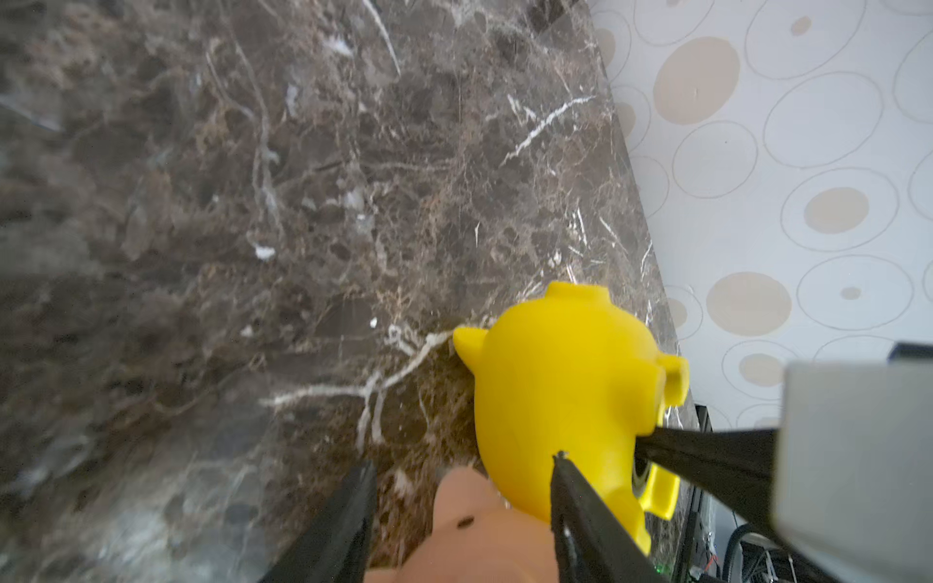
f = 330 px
The hand-frame displacement from the fingertips to the peach-pink plastic piggy bank near <487, 543> is 1.0 cm to the right, 4.7 cm down and 0.7 cm forward.
Relative to the jaws, the side-to-side position of the yellow plastic piggy bank near <578, 383> is 4.8 cm to the right.
